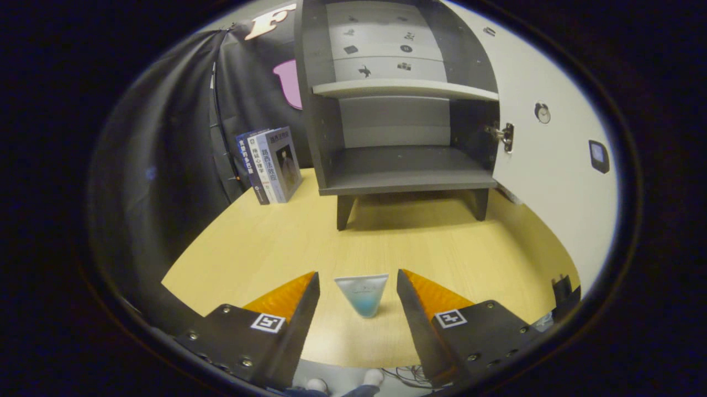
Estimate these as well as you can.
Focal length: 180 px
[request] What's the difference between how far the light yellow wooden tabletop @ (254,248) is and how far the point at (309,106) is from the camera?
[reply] 0.132 meters
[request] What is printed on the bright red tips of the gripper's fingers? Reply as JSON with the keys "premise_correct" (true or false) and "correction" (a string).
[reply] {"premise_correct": false, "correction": "The gripper's fingers have orange parts, not bright red tips; the black-and-white square markers are on the dark parts behind them."}
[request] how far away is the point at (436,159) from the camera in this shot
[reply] 0.375 meters
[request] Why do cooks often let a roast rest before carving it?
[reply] Resting helps the meat hold on to its juices when it is cut.
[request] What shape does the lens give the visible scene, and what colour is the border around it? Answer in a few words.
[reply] Rounded fisheye view, black border
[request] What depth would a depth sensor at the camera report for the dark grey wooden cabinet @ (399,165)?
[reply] 0.358 meters
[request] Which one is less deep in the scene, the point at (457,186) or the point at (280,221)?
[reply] the point at (457,186)
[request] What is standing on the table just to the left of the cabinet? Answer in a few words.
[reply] A few upright books
